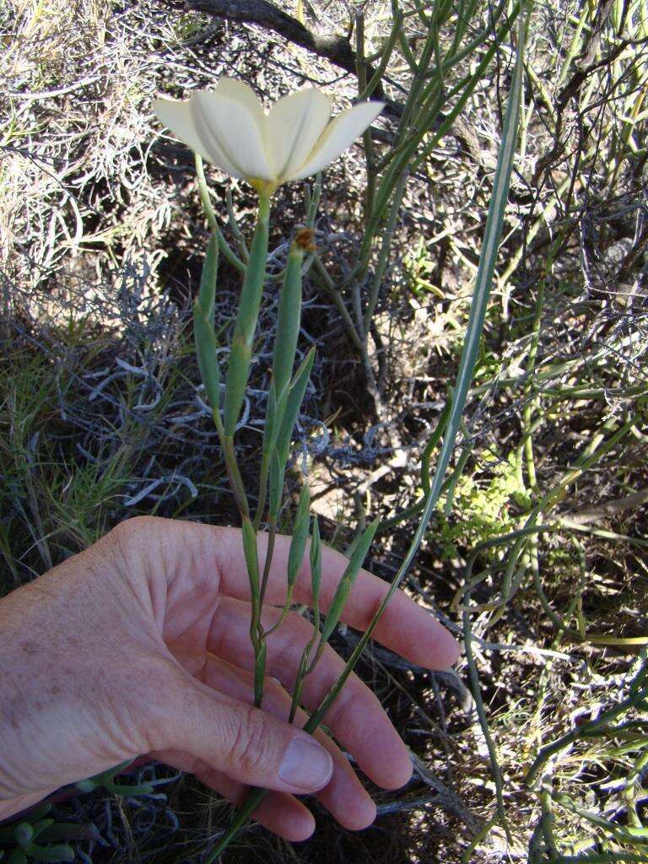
(1) Estimate the camera's range to the white flower. No need to be exact.
Solution: Estimated at 339 millimetres.
